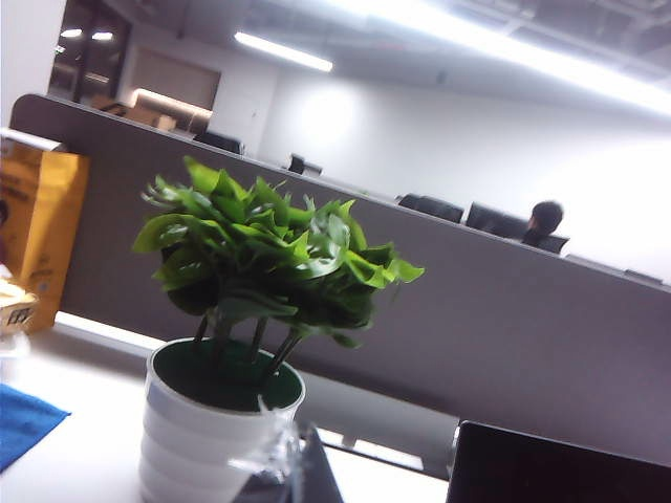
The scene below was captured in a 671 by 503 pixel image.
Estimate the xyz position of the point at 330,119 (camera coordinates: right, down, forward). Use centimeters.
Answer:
(-16.2, -157.8, 565.0)

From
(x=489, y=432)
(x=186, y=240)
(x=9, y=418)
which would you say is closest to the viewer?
(x=489, y=432)

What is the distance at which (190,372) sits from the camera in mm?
495

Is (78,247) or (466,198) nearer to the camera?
(78,247)

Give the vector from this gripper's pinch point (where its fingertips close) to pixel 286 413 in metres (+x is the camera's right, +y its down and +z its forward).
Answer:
(-0.045, 0.115, 0.357)

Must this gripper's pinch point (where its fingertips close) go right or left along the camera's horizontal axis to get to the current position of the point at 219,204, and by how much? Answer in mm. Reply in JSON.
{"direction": "left", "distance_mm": 98}

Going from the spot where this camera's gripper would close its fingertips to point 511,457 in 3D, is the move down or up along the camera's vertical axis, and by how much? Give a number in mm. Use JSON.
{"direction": "down", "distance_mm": 111}

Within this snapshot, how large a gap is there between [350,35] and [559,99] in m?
2.423

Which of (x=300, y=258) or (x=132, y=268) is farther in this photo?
(x=132, y=268)

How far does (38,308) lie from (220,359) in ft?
1.328

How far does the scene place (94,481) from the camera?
48.1 cm

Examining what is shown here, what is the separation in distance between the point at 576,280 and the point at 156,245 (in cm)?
63.2

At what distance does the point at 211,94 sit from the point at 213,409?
5.724 meters

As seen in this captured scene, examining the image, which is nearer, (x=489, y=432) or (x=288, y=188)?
(x=489, y=432)

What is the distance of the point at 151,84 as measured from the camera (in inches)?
214.52

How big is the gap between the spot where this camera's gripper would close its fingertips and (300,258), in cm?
28.3

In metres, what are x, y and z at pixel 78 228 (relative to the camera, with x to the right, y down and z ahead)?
(-0.420, -0.038, 0.754)

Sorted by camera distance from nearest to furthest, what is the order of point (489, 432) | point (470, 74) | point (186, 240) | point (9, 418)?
point (489, 432) → point (186, 240) → point (9, 418) → point (470, 74)

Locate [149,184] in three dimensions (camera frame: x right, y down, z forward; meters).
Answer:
(-0.300, -0.105, 0.735)

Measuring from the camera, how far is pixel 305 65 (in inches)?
221.25

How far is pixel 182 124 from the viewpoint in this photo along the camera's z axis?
17.925ft

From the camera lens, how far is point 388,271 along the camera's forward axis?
436mm

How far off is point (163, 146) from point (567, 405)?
76.5cm

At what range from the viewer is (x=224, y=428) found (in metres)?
0.425

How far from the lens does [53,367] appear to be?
66.5cm

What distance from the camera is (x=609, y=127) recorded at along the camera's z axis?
5.088 metres

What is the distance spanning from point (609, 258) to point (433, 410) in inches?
204.63
